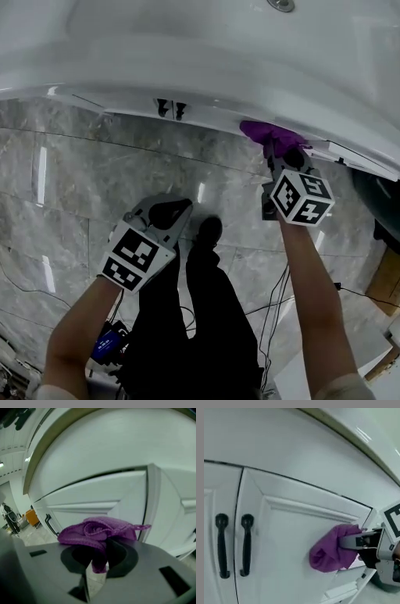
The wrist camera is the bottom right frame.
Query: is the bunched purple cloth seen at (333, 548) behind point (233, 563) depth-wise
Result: Yes
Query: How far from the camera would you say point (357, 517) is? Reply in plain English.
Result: Looks like 30.1 cm.
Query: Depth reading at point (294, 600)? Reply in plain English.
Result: Its depth is about 33.9 cm.
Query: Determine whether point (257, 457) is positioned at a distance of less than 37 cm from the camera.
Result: Yes
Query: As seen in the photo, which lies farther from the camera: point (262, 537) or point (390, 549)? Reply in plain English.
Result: Point (262, 537) is more distant.
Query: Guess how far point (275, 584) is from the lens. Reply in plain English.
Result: The camera is 28.0 cm from point (275, 584).
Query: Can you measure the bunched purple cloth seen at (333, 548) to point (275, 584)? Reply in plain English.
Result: They're about 16.9 cm apart.
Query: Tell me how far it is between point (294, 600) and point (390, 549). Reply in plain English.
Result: About 33.9 cm apart.
